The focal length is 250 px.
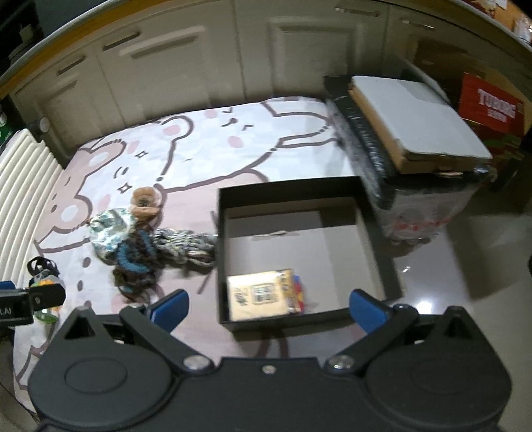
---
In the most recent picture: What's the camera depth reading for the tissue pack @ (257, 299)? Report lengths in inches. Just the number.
10.7
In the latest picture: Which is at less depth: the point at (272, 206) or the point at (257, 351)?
point at (257, 351)
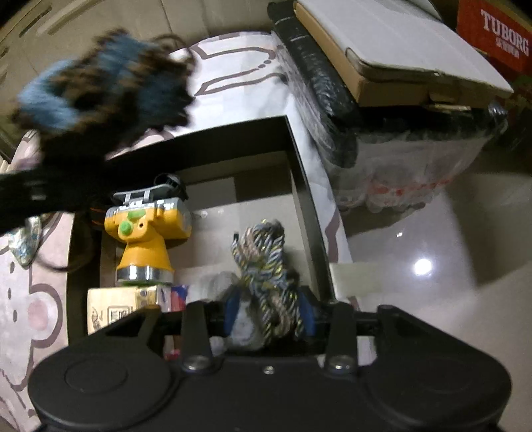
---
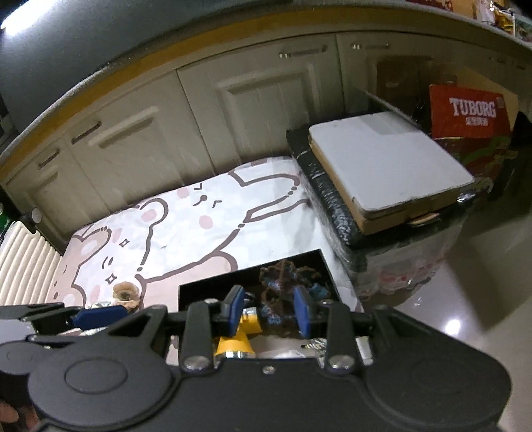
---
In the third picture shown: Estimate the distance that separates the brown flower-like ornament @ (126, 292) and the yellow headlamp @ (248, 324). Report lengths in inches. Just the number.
9.4
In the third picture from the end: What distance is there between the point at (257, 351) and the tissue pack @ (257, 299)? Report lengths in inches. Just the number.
2.9
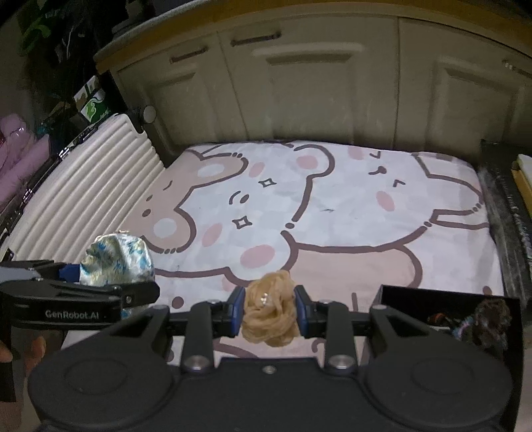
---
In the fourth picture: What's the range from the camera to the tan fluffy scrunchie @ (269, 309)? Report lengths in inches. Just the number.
4.8
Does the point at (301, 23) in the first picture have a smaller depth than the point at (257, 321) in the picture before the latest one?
No
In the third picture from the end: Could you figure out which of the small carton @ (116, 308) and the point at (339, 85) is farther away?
point at (339, 85)
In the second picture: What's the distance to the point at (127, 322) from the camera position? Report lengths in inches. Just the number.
2.8
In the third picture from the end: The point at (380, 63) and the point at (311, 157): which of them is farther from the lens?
point at (311, 157)
